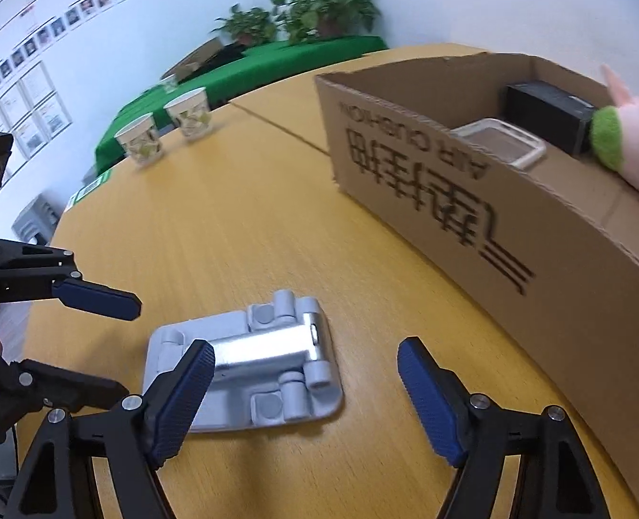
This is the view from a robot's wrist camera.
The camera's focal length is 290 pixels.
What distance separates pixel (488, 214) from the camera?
Somewhere near 9.6 cm.
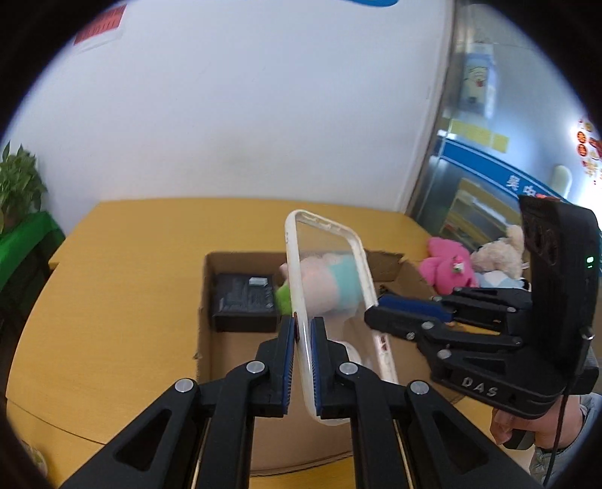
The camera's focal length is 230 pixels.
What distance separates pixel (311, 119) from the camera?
Somewhere near 69.5 cm.
